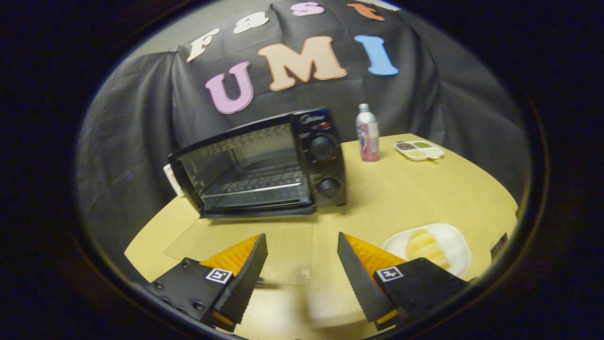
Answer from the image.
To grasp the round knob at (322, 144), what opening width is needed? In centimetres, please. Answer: I'd say 3.2 centimetres.
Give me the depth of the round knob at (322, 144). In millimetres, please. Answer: 197 millimetres, roughly.
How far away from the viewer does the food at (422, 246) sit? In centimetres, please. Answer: The depth is 14.2 centimetres.
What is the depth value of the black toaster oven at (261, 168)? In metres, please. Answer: It's about 0.447 metres away.
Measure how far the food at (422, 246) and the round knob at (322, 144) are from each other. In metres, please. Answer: Just about 0.215 metres.
